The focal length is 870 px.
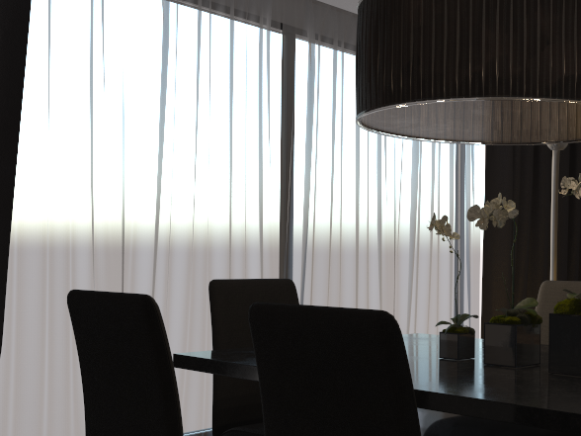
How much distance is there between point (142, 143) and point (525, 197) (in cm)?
331

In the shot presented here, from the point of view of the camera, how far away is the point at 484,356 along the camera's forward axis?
7.47 feet

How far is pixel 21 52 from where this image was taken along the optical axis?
4145 mm

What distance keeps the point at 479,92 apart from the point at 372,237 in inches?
162

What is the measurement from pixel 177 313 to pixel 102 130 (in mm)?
1049

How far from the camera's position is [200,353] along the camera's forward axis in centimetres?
262

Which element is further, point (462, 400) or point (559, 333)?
point (559, 333)

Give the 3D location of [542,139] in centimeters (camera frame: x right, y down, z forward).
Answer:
(78, -25, 263)

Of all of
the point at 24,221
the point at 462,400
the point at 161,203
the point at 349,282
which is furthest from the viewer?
the point at 349,282

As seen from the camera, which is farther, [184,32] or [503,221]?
[184,32]

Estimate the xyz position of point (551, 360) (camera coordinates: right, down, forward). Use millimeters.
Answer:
(644, 354, 2083)

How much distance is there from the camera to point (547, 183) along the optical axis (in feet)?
22.9

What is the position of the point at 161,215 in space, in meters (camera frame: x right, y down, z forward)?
(-0.68, -0.01, 4.89)

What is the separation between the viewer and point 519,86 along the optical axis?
1.94m

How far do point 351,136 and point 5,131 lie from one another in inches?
95.1

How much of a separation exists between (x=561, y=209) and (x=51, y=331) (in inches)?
174

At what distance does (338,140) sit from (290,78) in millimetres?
558

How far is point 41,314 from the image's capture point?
4.34 meters

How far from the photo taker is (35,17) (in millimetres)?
4402

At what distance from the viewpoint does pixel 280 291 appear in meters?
3.24

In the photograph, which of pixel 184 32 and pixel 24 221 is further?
pixel 184 32

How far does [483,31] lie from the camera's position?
1.97m

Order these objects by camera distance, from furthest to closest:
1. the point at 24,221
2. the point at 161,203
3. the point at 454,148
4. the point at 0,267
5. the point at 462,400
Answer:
the point at 454,148, the point at 161,203, the point at 24,221, the point at 0,267, the point at 462,400
